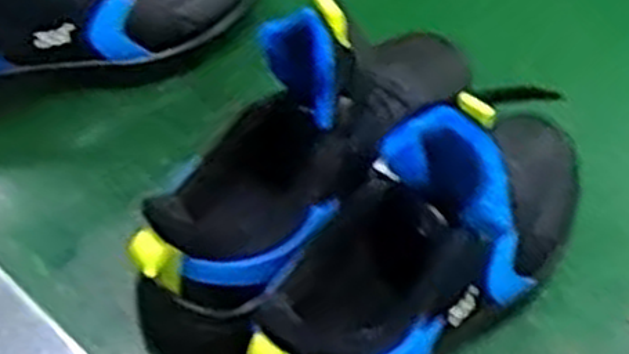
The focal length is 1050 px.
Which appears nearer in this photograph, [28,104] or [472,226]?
[472,226]

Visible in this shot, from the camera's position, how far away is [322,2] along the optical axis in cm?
56.1

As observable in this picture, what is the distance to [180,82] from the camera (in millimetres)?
781

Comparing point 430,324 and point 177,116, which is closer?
point 430,324

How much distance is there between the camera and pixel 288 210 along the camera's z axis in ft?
1.956

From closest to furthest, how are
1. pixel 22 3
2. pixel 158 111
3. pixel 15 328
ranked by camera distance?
pixel 15 328
pixel 22 3
pixel 158 111

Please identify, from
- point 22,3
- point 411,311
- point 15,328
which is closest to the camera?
point 411,311

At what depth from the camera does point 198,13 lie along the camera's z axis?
2.452 ft

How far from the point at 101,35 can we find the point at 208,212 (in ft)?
0.546

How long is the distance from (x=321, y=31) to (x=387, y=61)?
0.169 metres

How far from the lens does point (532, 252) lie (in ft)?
2.179

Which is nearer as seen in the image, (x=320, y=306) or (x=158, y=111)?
(x=320, y=306)

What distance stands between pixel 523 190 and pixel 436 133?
0.153 m

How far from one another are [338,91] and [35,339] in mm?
226

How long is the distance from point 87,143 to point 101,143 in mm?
10

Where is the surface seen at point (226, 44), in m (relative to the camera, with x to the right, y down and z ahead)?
(-0.065, -0.097, 0.768)

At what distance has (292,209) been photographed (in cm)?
59.5

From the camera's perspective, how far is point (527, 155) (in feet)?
2.292

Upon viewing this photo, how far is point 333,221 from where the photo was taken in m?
0.583

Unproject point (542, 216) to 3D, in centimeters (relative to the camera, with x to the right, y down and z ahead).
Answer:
(14.7, 2.5, 67.8)

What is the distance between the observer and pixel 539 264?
67.0 centimetres

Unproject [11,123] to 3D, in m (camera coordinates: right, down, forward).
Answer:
(-0.213, -0.037, 0.741)

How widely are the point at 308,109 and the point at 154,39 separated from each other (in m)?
0.181
